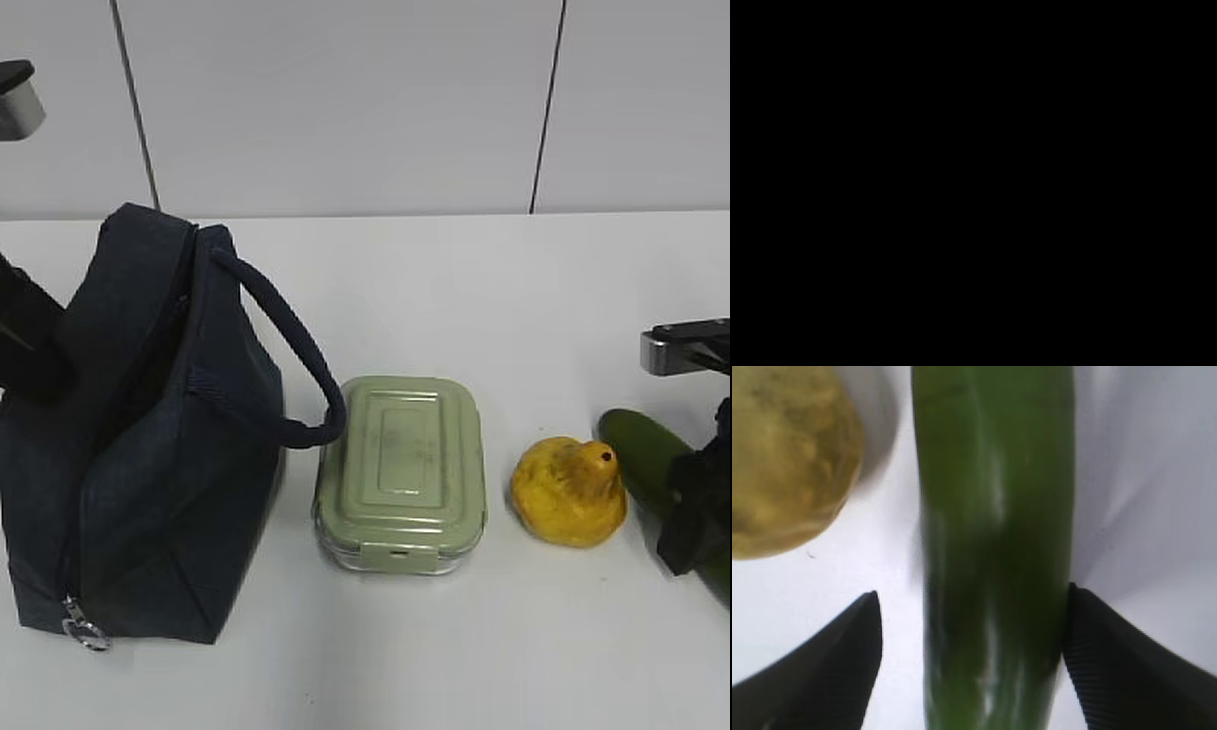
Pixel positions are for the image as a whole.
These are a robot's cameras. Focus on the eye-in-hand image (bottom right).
- distance from camera to the cucumber at 993,517?
[1] 49mm [2] 87mm
- 2
- I want to know how far point 812,537 is from the camera.
[1] 40mm [2] 66mm [3] 24mm [4] 112mm
- 4
- Say whether the pear at 785,457 is located less than 200mm from the camera that shot this.
[1] Yes [2] No
- 1
- In terms of distance from the camera, does point 1171,700 exceed point 1015,532?
[1] Yes [2] No
- 2
- What's the range from the camera to point 1020,495?
[1] 86mm [2] 41mm
- 1
- Out of point 874,579 and point 1002,431, which one is the farther away?
[1] point 1002,431 [2] point 874,579
- 2
- What's the straight distance from the cucumber at 993,517 over to the pear at 785,457?
[1] 17mm [2] 52mm [3] 30mm [4] 90mm
- 2
